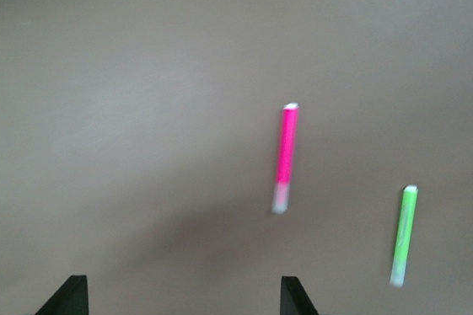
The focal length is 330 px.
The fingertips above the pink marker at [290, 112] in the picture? No
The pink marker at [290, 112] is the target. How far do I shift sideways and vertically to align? Right: 11.3 cm, up: 10.0 cm
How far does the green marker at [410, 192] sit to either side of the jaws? Right: 27.9 cm
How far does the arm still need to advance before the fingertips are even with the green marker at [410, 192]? 26.4 cm
